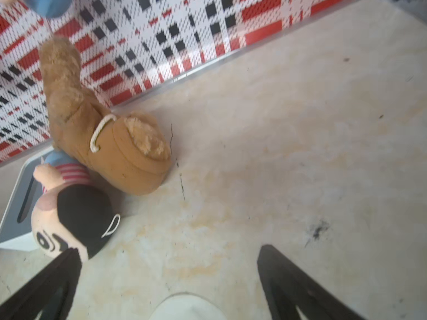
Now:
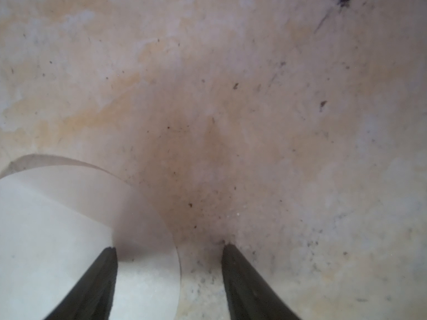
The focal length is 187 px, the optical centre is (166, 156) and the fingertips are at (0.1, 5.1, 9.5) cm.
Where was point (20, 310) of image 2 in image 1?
out of view
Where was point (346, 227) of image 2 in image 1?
out of view
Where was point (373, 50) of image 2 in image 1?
[339, 261]
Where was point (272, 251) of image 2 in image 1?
out of view
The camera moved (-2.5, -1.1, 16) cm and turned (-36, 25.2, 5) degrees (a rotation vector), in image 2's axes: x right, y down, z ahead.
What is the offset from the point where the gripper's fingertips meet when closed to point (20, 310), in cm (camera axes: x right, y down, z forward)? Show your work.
Match in image 1: out of view, so can't triangulate
Depth ≈ 11.1 cm
Right of the camera ≈ -8.8 cm
Down from the camera ≈ 8.5 cm
Offset = (right, down, depth) − fingertips = (-8.8, 8.5, 11.1) − (0.1, 5.1, 9.5) = (-8.9, 3.4, 1.6) cm
Is that point where the fingertips would close? no
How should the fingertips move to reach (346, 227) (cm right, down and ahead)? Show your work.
Match in image 1: out of view, so can't triangulate
Depth ≈ 9.5 cm
Right of the camera ≈ 9.1 cm
Down from the camera ≈ 3.4 cm
Offset = (right, down, depth) − fingertips = (9.1, 3.4, 9.5) − (0.1, 5.1, 9.5) = (9.0, -1.7, 0.0) cm
Is that point where the fingertips would close? no
